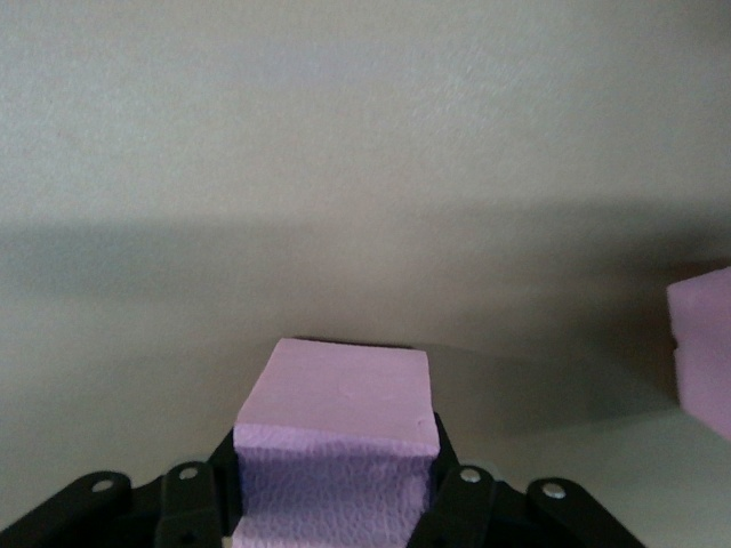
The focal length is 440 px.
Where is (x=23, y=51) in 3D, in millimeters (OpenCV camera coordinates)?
(-121, -80, 155)

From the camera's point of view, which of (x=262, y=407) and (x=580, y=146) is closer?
(x=262, y=407)

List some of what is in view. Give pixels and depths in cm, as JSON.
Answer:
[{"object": "pink block", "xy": [337, 429], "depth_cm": 12.4}]

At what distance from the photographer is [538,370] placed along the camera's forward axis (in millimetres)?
191

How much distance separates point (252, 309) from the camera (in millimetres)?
179

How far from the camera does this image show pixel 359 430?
125 mm

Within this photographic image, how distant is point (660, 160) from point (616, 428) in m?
0.118

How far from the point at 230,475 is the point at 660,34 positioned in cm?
20.9

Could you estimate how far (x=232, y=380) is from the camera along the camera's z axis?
0.611 ft

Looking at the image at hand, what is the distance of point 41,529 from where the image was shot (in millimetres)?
91

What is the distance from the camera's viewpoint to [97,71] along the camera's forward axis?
0.515ft

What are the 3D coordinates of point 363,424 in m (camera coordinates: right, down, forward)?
(-0.002, 0.042, 0.128)

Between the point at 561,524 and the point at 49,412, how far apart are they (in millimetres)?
200

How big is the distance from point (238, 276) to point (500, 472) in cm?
14.6

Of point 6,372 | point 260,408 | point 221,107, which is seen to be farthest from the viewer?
point 6,372

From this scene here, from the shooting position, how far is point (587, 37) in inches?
6.32

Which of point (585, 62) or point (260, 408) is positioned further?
point (585, 62)

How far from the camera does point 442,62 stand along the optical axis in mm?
161
